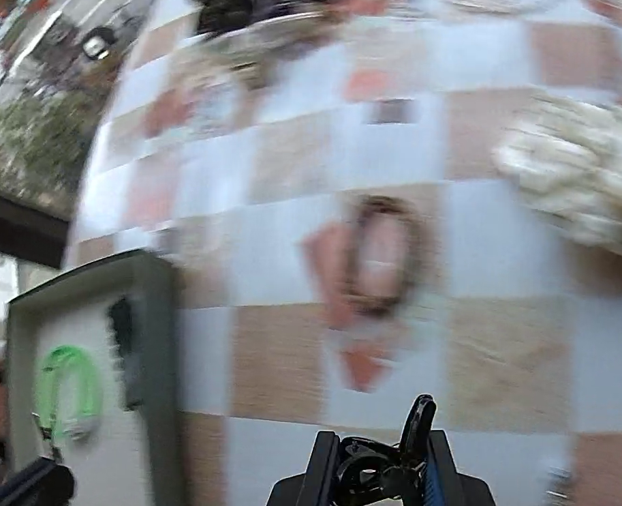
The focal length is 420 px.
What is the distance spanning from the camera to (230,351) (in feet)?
0.811

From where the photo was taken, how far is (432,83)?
248 millimetres

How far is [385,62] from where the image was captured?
0.269m

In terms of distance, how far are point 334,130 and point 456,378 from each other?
0.169 m

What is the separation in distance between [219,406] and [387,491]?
0.157 meters

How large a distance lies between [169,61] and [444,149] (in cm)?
30.4

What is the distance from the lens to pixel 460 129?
0.229 metres

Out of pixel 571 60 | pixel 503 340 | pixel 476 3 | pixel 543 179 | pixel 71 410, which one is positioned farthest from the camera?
pixel 71 410

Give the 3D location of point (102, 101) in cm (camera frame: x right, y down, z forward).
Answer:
(-178.4, -135.4, 310.1)

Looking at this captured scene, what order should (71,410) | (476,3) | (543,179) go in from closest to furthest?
(543,179) < (476,3) < (71,410)

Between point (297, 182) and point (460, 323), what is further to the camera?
point (297, 182)

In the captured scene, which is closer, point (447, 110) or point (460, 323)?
point (460, 323)

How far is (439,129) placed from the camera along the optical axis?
0.235m

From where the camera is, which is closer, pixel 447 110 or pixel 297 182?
pixel 447 110

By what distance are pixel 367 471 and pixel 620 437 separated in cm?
13.5

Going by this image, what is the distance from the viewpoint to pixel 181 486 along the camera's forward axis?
0.229 metres

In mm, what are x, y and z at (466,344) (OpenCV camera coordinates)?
(76, 43, 191)

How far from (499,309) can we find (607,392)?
6.9cm

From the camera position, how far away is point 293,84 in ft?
0.973

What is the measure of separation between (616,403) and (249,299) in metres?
0.212

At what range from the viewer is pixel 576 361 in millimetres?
165

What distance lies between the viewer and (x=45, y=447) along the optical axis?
0.305 meters

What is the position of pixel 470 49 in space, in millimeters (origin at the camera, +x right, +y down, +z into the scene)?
(99, -143, 246)
